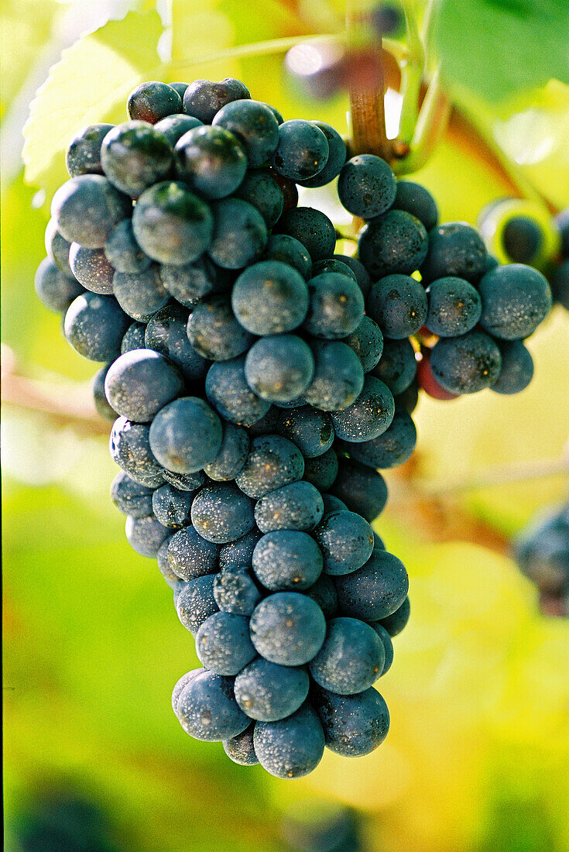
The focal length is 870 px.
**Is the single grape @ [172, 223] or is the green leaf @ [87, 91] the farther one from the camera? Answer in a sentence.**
Measured from the camera, the farther of the single grape @ [172, 223] and the green leaf @ [87, 91] is the green leaf.

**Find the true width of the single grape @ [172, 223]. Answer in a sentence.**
The true width of the single grape @ [172, 223] is 15 mm.

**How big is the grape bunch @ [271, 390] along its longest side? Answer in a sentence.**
The overall length of the grape bunch @ [271, 390] works out to 138 mm.

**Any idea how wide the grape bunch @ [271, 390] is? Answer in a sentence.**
The true width of the grape bunch @ [271, 390] is 85 mm.

